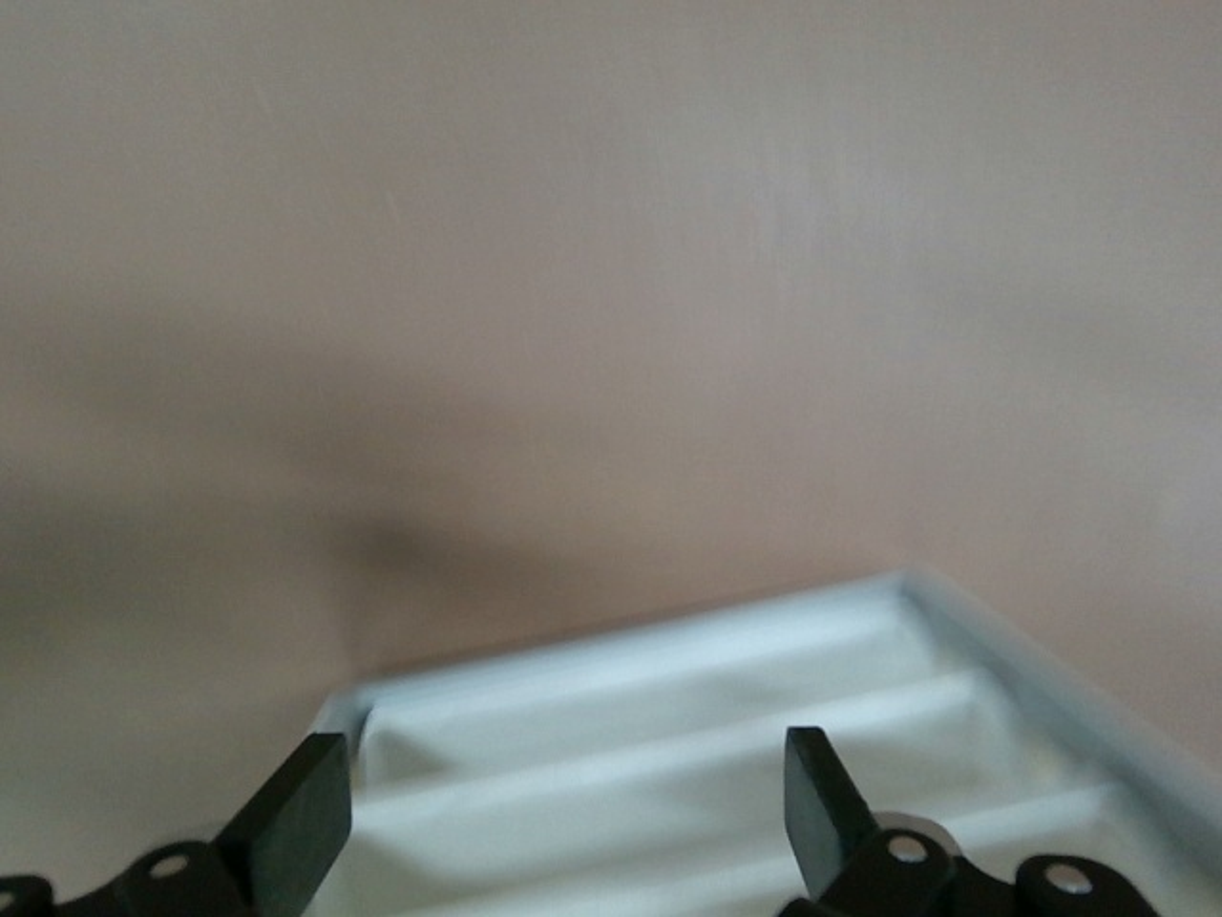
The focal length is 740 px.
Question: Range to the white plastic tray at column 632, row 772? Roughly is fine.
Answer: 268 millimeters

